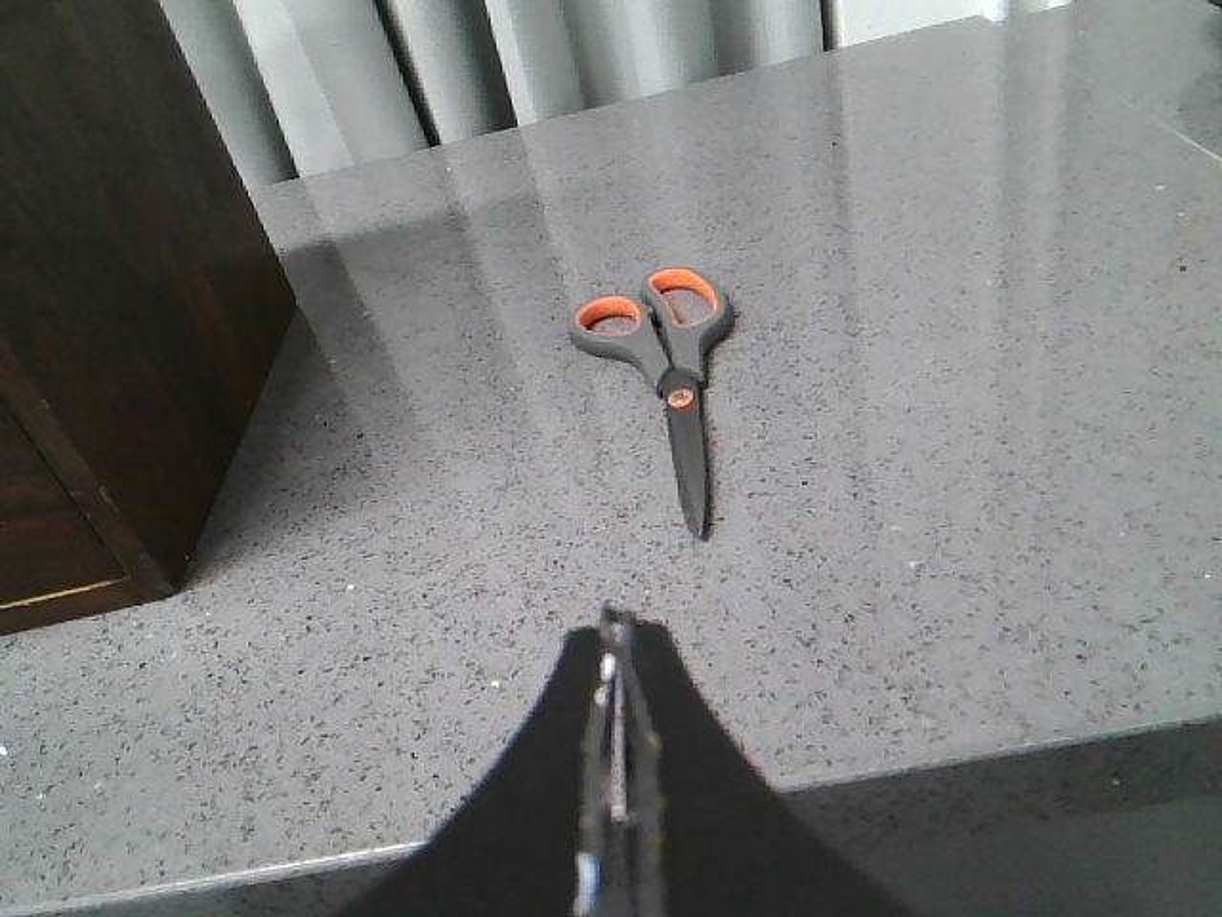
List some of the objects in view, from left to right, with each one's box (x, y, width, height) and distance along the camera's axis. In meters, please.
- dark brown wooden box: [0, 0, 294, 632], 0.392 m
- gray and orange scissors: [571, 267, 162, 272], 0.444 m

